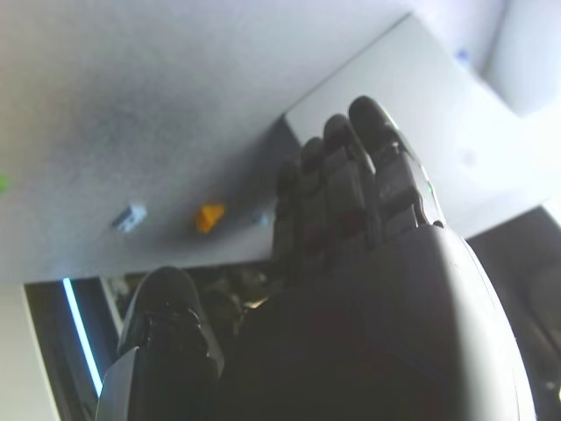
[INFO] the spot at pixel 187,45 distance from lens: 17.3 cm
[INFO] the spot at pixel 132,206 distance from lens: 29.3 cm
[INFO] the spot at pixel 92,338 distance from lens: 54.6 cm
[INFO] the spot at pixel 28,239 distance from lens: 25.9 cm
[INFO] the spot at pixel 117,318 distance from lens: 61.2 cm
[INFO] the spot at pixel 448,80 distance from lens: 22.3 cm
